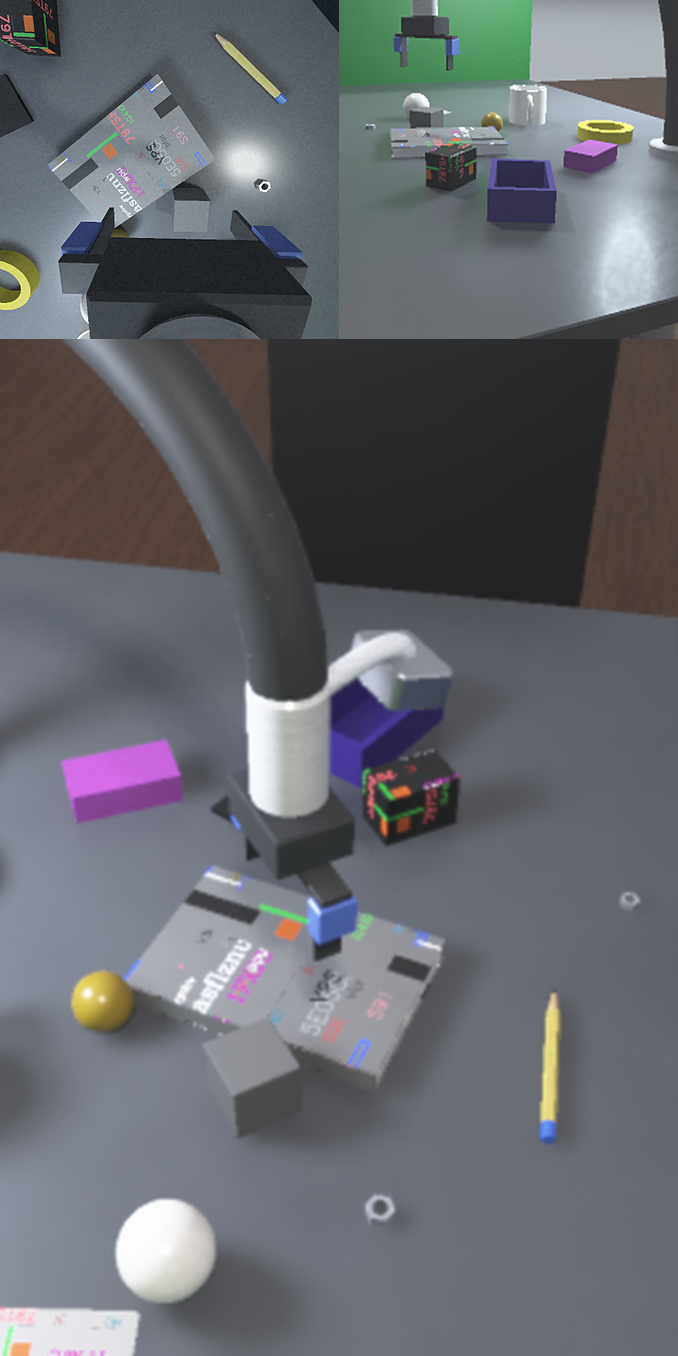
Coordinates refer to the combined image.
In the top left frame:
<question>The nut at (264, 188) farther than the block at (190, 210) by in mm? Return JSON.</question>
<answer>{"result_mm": 44}</answer>
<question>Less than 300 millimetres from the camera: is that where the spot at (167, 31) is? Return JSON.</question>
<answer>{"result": true}</answer>
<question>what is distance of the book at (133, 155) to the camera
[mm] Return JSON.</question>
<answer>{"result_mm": 246}</answer>
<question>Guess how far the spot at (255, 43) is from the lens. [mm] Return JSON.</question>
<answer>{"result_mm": 237}</answer>
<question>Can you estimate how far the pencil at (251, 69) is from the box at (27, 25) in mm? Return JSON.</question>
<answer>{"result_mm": 259}</answer>
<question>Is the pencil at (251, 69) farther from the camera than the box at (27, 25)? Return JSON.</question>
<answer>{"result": true}</answer>
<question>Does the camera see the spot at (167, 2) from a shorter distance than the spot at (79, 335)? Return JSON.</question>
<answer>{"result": true}</answer>
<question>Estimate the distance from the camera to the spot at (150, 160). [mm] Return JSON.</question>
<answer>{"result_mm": 249}</answer>
